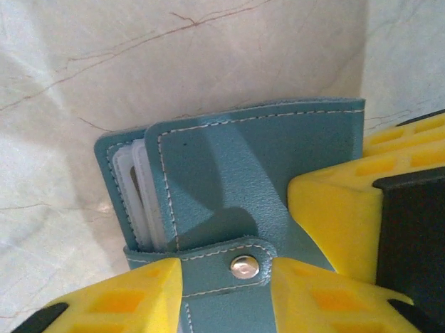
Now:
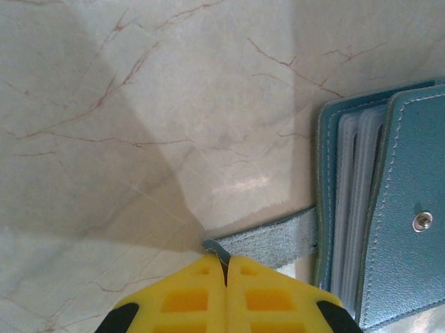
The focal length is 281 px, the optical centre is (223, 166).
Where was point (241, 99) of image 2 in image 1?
[87, 167]
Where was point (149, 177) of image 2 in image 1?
[14, 233]
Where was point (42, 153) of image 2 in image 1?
out of view
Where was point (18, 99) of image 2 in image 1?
out of view
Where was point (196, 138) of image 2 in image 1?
[50, 202]
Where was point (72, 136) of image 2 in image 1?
out of view
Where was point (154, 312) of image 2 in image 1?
on the gripper
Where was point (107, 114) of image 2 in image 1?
out of view
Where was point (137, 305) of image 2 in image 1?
on the gripper
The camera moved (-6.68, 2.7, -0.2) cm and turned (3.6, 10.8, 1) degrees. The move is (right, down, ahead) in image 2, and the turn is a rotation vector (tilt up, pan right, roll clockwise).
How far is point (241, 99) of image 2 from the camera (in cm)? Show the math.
In image 1: (87, 167)
Lens distortion: small
With the camera's turn undone = (87, 167) rotated by (-3.6, -10.8, -1) degrees = (14, 189)
Disparity in x = 14 - 241 = -227 px
Pixels from centre = 14 - 223 = -209 px
Depth = (focal length × move right - pixels from centre × move ahead) / disparity = (281 × (-6.68) - (-209) × (-0.2)) / (-227) = (-1877.08 - 41.8) / (-227) = -1918.88 / (-227) = 8.5 cm
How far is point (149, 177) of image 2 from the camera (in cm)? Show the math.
In image 1: (14, 233)
Lens distortion: small
With the camera's turn undone = (14, 233) rotated by (-3.6, -10.8, -1) degrees = (-87, 272)
Disparity in x = -87 - 149 = -236 px
Pixels from centre = -87 - 223 = -310 px
Depth = (focal length × move right - pixels from centre × move ahead) / disparity = (281 × (-6.68) - (-310) × (-0.2)) / (-236) = (-1877.08 - 62) / (-236) = -1939.08 / (-236) = 8.2 cm
